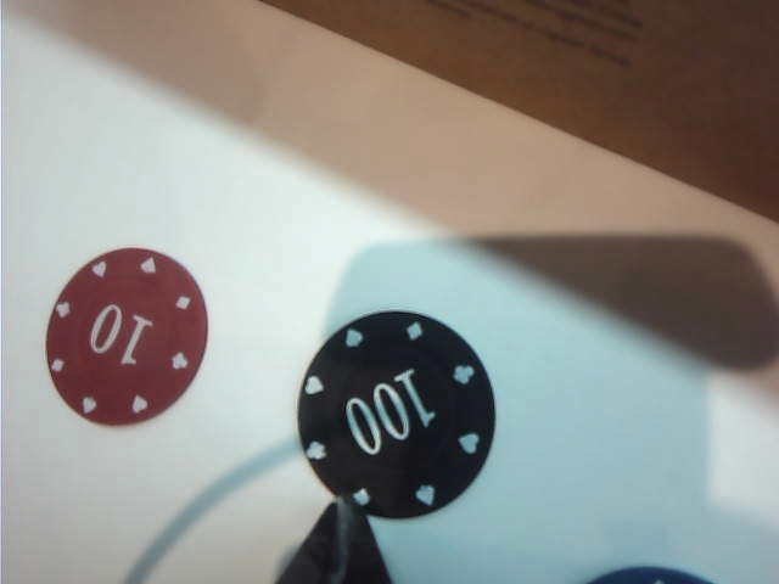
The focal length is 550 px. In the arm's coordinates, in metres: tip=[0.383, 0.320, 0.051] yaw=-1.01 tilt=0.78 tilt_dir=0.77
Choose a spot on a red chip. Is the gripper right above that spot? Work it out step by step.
Red chip: at (125, 335)
Spot straight below the gripper: (360, 497)
Offset right in the picture ~ -0.054 m
Offset up in the picture ~ 0.030 m
Picture right, in the arm's axes = (cos(yaw), sin(yaw)) = (cos(-1.01), sin(-1.01)) = (0.532, -0.847)
Picture up, in the arm's axes = (-sin(yaw), cos(yaw)) = (0.847, 0.532)
Move = offset right * picture right + offset up * picture up = -0.054 * (0.532, -0.847) + 0.030 * (0.847, 0.532) = (-0.003, 0.062) m
New position = tip + move = (0.383, 0.320) + (-0.003, 0.062) = (0.380, 0.382) m
Length of the move = sqrt((-0.003)**2 + 0.062**2) = 0.062 m
Lined up (within 0.02 m)? 0.062 >= 0.02, so no
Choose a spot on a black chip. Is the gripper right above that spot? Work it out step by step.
Black chip: at (397, 414)
Spot straight below the gripper: (360, 497)
Offset right in the picture ~ 0.007 m
Offset up in the picture ~ 0.015 m
Picture right, in the arm's axes = (cos(yaw), sin(yaw)) = (cos(-1.01), sin(-1.01)) = (0.532, -0.847)
Picture up, in the arm's axes = (-sin(yaw), cos(yaw)) = (0.847, 0.532)
Move = offset right * picture right + offset up * picture up = 0.007 * (0.532, -0.847) + 0.015 * (0.847, 0.532) = (0.016, 0.002) m
New position = tip + move = (0.383, 0.320) + (0.016, 0.002) = (0.399, 0.322) m
Length of the move = sqrt(0.016**2 + 0.002**2) = 0.016 m
Lined up (within 0.02 m)? 0.016 < 0.02, so yes
